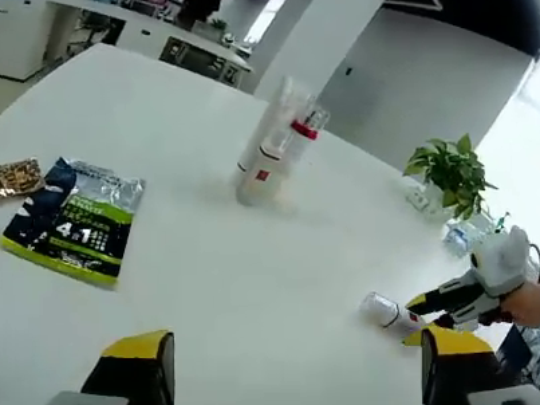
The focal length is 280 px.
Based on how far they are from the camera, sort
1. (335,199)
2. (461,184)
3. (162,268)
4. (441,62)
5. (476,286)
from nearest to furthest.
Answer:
(162,268) < (476,286) < (335,199) < (461,184) < (441,62)

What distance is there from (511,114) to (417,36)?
5.009 ft

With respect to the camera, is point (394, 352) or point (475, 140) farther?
point (475, 140)

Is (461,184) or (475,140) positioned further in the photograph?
(475,140)

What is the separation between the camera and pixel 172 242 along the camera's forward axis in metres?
0.273

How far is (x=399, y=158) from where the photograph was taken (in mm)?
2674

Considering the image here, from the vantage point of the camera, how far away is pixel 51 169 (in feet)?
0.799

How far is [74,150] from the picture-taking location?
291mm

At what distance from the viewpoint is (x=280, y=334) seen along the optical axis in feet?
0.799

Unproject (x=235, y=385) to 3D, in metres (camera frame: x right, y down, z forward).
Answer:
(-0.029, 0.137, 0.180)

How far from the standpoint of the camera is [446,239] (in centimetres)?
87.1

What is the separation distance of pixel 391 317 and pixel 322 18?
2823 mm

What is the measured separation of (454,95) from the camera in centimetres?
224.0

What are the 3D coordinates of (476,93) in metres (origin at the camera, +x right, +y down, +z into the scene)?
(1.969, -1.076, 2.055)

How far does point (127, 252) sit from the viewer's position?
231mm

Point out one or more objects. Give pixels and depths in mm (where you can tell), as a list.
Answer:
- potted plant [452,176]: 938 mm
- snack packet [16,177]
- green packet [74,224]: 215 mm

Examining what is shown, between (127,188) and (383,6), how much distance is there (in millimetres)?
4294

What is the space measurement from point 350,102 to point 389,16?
4.701 feet
